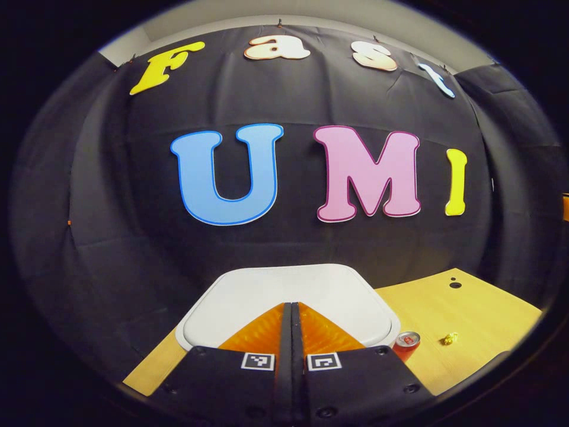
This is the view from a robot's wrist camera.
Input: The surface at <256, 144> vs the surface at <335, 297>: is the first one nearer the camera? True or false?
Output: False.
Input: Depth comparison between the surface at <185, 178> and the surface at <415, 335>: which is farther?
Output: The surface at <185, 178>, by depth.
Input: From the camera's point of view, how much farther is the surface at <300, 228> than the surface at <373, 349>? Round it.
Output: That's about 48 centimetres.
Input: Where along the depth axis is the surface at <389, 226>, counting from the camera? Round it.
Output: Looks like 54 centimetres.
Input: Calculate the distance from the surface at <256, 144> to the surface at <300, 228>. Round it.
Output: Somewhere around 30 centimetres.
